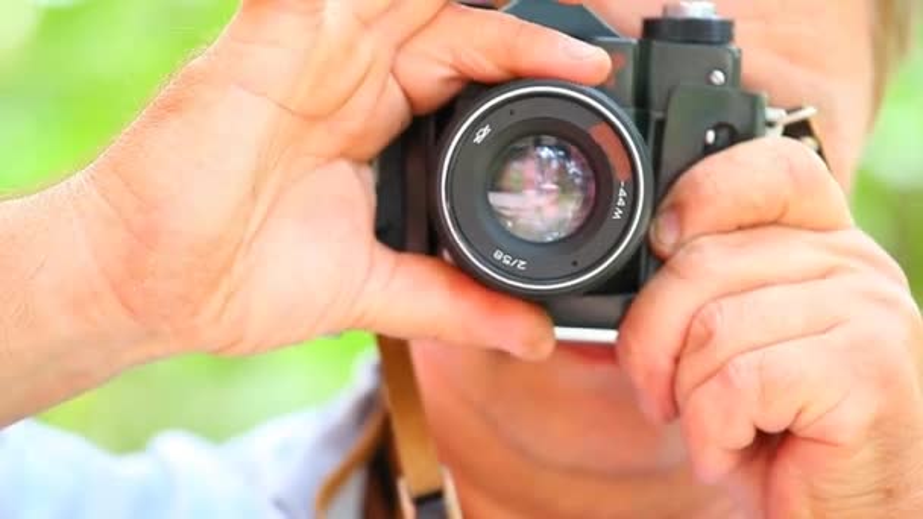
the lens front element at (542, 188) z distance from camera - 64.3 cm.
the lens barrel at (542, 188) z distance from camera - 64.3 cm.
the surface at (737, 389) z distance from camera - 64.5 cm.
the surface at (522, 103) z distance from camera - 62.7 cm.
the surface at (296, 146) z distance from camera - 63.8 cm.
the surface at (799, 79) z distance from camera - 72.3 cm.
